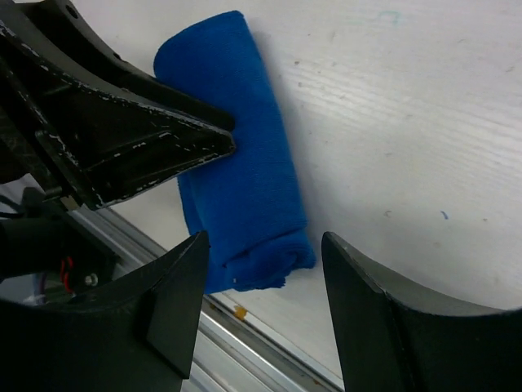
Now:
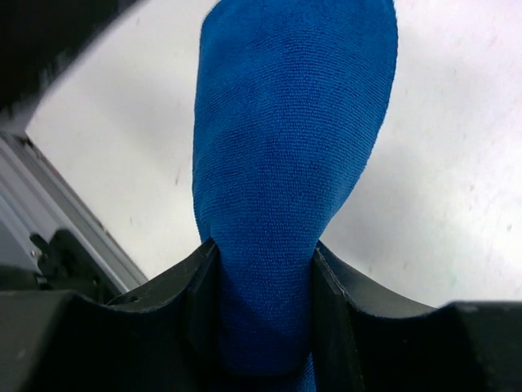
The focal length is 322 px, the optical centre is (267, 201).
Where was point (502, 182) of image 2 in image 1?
out of view
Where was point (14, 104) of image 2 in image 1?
moved
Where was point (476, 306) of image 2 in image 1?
on the gripper
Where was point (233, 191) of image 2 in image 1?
moved
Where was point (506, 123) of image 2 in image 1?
out of view
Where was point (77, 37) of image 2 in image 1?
moved
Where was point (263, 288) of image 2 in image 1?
moved
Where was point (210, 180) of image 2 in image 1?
moved
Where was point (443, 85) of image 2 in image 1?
out of view
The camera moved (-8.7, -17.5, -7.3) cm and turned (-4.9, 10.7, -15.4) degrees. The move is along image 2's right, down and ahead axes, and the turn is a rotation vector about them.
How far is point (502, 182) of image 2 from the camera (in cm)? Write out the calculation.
Same point in image 1: out of view, so can't triangulate
Estimated depth ~ 26.1 cm
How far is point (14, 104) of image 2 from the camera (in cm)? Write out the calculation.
Same point in image 1: it moved, so can't triangulate
Estimated depth ~ 8.4 cm
